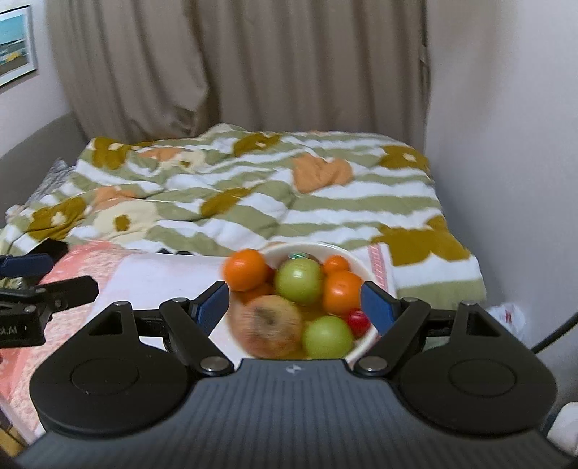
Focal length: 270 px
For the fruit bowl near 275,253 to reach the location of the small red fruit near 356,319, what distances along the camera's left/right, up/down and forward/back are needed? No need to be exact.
10 cm to the right, 6 cm down and 10 cm back
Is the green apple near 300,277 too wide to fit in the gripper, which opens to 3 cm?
yes
